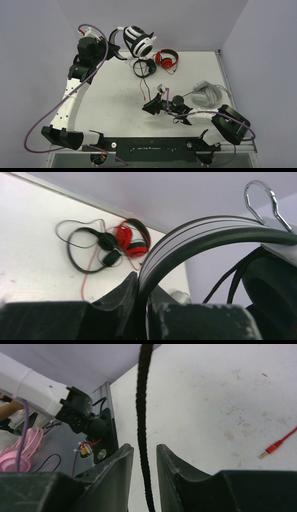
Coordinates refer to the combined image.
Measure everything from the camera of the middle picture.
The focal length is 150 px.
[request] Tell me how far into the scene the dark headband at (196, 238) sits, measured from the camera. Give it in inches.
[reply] 3.2
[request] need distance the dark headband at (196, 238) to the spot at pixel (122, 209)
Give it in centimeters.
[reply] 65.5
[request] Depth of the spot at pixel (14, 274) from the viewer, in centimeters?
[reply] 38.2
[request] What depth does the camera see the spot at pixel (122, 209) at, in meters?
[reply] 0.685
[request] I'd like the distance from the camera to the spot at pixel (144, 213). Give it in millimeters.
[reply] 727
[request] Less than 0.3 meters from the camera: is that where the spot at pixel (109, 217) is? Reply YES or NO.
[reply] NO
